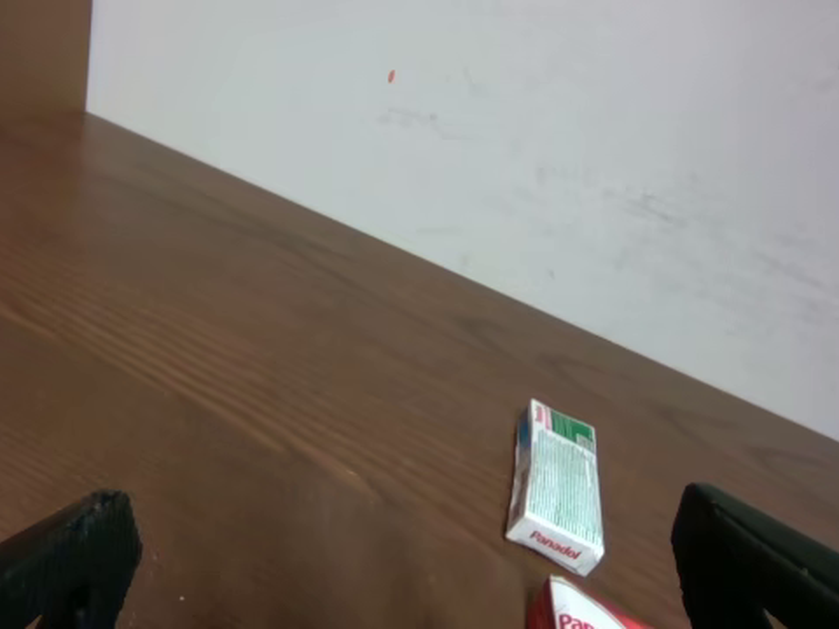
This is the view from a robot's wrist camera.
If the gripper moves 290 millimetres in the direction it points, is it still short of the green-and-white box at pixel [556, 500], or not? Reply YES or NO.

NO.

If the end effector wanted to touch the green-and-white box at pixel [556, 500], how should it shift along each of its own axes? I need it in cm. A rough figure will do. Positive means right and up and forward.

(+10, -17, +18)

